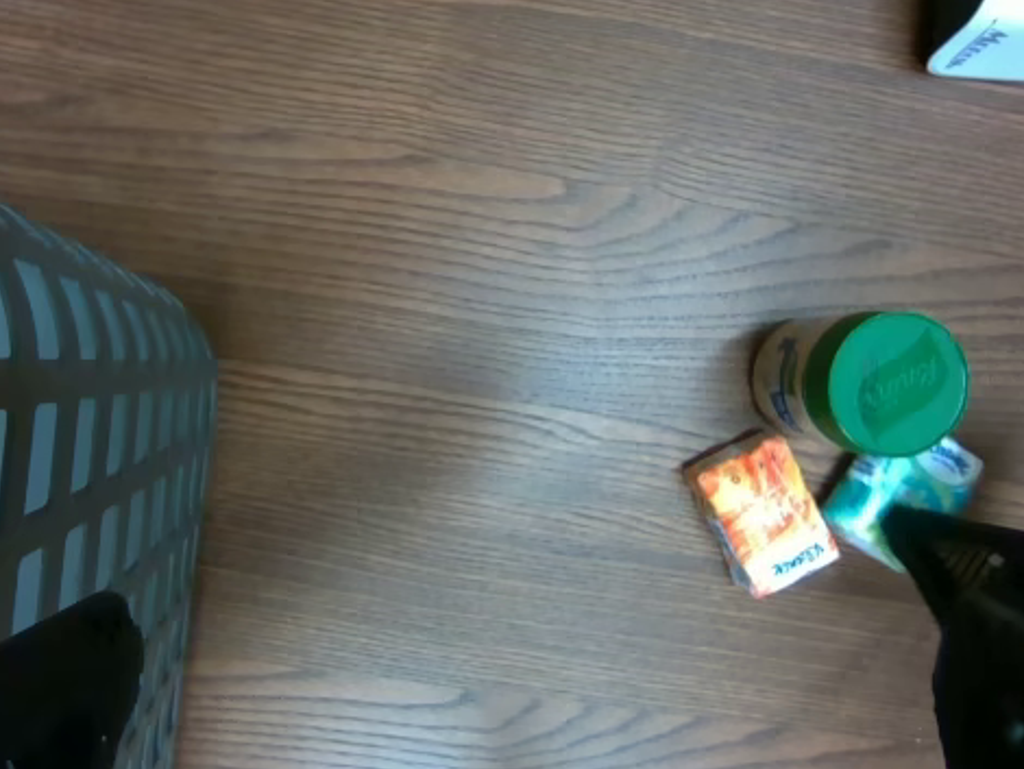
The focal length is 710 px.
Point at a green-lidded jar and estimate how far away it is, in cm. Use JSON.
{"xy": [861, 375], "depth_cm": 30.9}
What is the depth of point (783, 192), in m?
0.388
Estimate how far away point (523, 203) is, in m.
0.380
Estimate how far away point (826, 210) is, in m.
0.390
